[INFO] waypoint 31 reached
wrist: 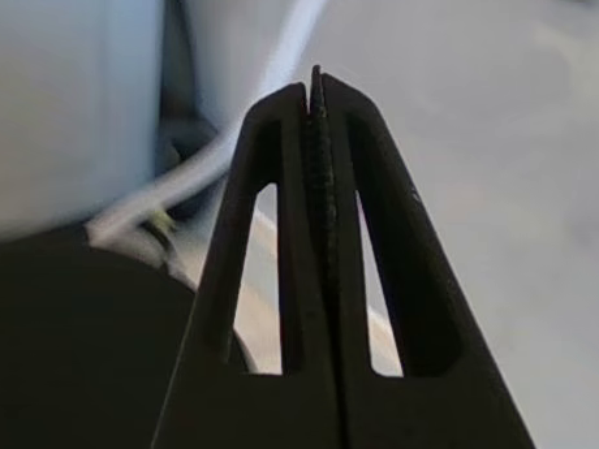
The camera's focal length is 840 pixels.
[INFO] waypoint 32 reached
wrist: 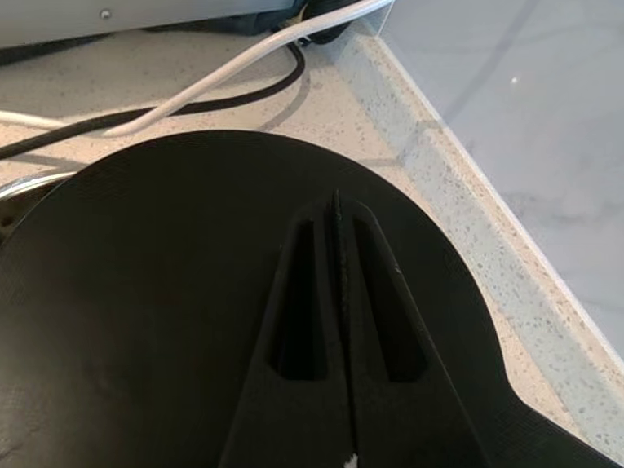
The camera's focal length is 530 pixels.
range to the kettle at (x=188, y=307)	11.3 cm
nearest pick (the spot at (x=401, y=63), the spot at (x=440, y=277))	the spot at (x=440, y=277)
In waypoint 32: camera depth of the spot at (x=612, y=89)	27.2 cm
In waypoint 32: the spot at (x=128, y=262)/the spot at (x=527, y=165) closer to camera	the spot at (x=128, y=262)
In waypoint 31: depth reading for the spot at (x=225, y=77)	55.2 cm
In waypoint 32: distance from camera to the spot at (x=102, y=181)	12.2 cm
